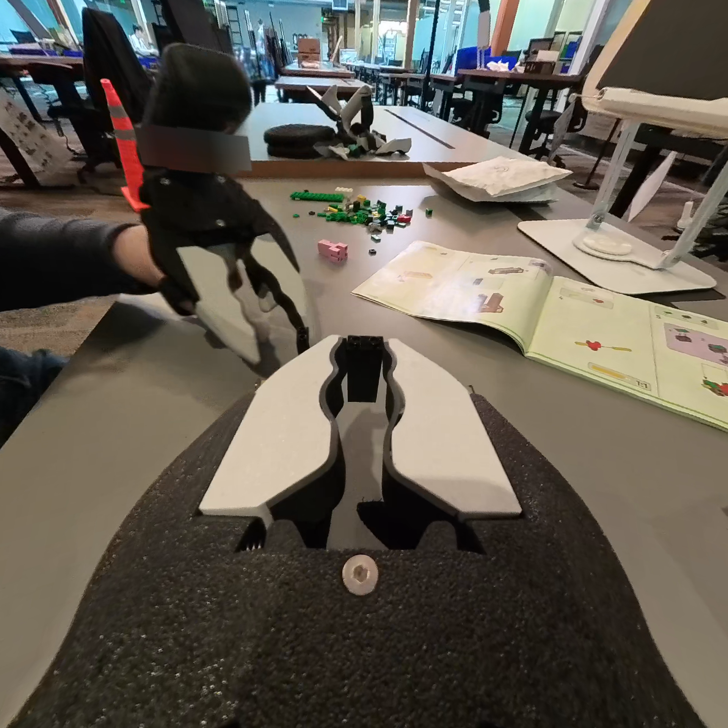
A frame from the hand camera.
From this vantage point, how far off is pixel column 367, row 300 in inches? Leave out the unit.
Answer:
13.2
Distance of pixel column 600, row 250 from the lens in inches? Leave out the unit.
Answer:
16.7
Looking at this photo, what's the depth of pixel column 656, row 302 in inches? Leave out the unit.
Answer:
13.9
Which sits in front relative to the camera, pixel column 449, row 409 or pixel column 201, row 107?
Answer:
pixel column 449, row 409
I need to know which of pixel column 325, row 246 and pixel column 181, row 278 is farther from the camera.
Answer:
pixel column 325, row 246
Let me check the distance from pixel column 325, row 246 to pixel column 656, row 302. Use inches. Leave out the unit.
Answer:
15.7
